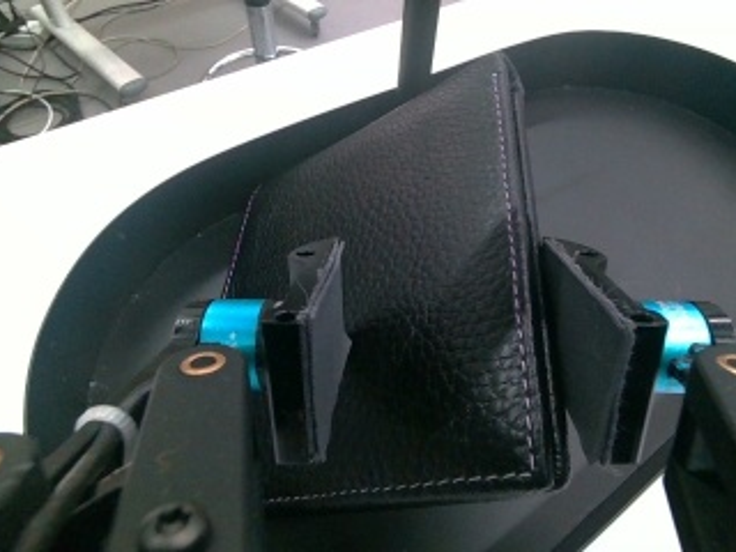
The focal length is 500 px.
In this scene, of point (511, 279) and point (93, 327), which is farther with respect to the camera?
point (93, 327)

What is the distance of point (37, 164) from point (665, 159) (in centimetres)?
28.1

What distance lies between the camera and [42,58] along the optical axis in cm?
135.6

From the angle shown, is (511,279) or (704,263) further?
(704,263)

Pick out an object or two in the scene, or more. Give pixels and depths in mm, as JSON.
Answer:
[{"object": "black leather wallet", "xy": [417, 286], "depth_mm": 117}, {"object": "tray", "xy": [716, 173], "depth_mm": 212}]

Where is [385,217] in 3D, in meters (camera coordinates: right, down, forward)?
(0.005, -0.017, 0.142)

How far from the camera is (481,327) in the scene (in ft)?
0.327

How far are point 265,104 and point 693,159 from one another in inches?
8.19

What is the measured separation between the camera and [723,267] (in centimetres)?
18.3

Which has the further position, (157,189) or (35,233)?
(35,233)

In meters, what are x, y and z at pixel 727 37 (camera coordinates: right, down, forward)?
(0.235, -0.155, 0.308)

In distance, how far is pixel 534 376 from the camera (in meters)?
0.090

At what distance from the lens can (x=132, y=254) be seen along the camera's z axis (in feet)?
0.516

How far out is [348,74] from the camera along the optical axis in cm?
27.8

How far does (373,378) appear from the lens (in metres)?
0.105

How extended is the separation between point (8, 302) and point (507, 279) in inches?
6.52

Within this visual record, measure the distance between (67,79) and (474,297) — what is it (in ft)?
4.989

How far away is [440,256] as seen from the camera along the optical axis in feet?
0.390
